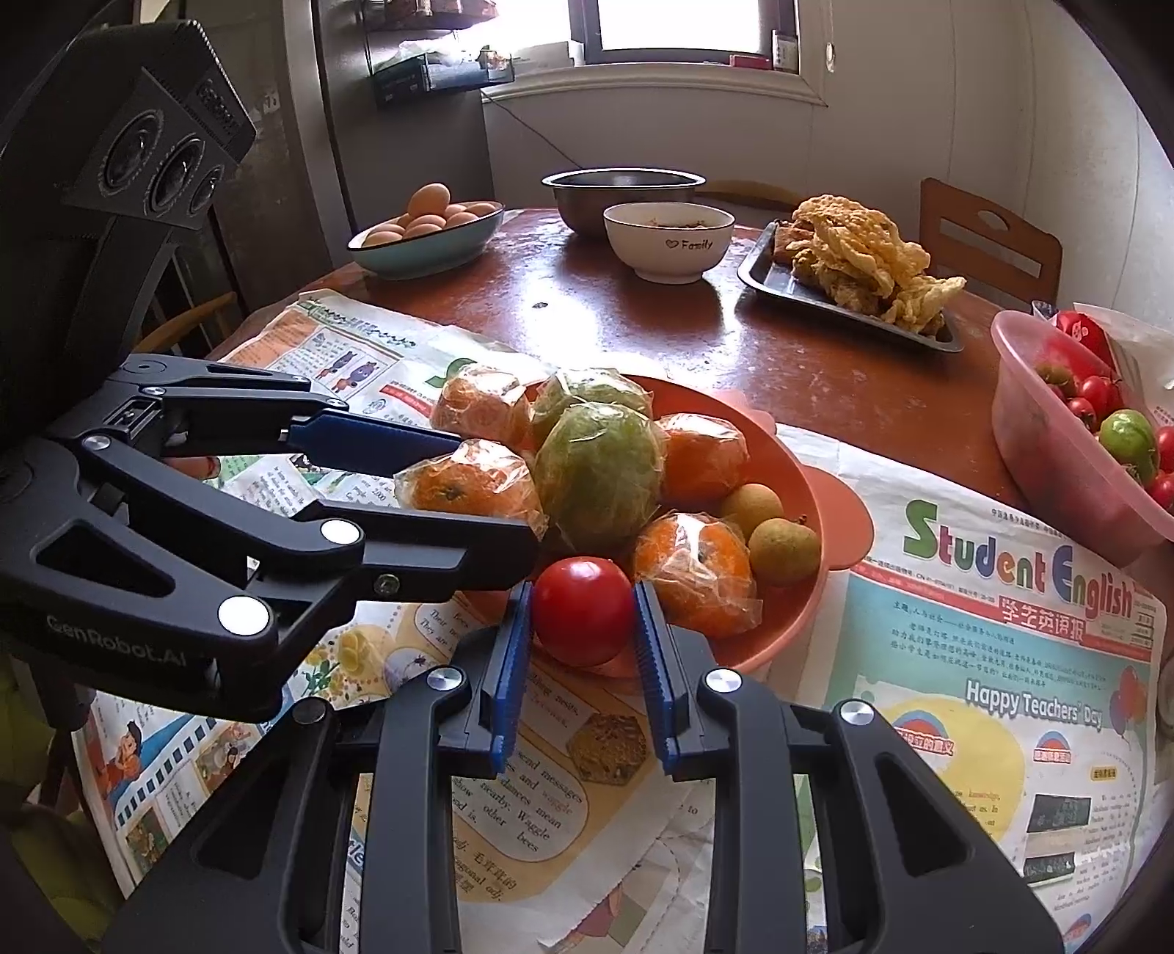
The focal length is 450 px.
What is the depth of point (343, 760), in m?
0.06
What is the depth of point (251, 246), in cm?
75.4
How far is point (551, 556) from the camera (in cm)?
14.6
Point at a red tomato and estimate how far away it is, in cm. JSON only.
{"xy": [582, 610], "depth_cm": 10.9}
